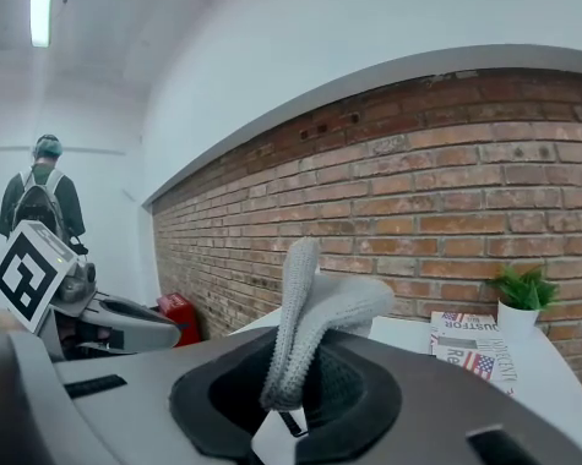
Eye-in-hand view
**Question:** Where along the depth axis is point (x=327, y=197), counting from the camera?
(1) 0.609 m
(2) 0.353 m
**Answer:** (1) 0.609 m

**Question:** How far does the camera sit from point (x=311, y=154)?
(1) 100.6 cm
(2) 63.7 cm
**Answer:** (2) 63.7 cm

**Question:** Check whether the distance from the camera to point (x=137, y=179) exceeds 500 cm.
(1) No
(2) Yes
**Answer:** (1) No

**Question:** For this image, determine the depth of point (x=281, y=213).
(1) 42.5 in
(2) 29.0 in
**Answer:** (2) 29.0 in

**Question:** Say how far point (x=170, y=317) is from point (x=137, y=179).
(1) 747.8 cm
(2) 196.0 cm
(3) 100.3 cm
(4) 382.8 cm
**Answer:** (2) 196.0 cm

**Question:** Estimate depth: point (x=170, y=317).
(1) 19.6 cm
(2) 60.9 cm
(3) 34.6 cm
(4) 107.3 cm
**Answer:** (4) 107.3 cm

